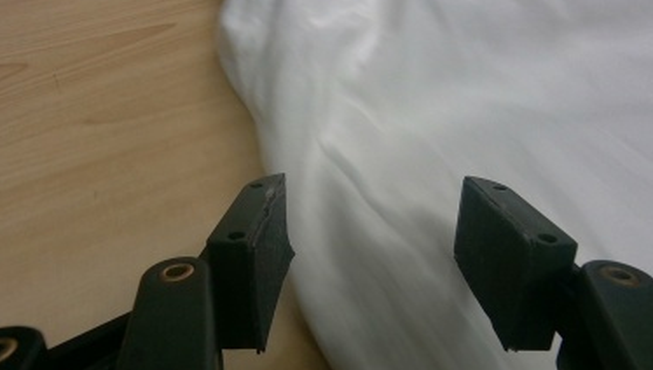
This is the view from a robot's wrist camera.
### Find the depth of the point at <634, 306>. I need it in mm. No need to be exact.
59 mm

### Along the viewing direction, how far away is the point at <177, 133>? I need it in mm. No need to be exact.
166 mm

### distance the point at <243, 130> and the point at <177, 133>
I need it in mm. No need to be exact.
28 mm

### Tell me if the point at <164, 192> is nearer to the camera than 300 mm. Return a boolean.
true

